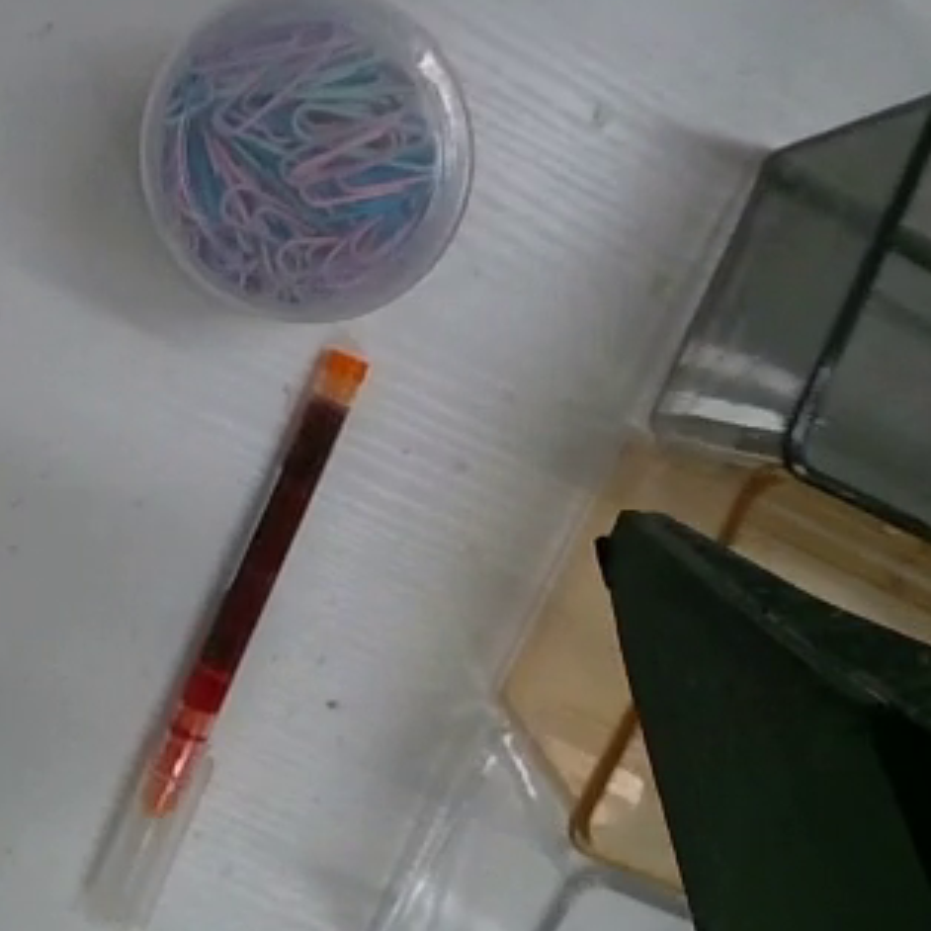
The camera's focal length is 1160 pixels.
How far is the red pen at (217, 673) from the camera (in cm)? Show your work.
Real size ≈ 14.2 cm
Endpoints: (108, 921), (357, 360)
Size in pixels = √((357 − 108)² + (921 − 360)²) = 614 px
Depth = focal length × real size ÷ size in pixels = 1160 × 14.2 ÷ 614 = 26.8 cm
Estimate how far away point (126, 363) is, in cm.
25.3
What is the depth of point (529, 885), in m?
0.281
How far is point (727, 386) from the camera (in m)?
0.235
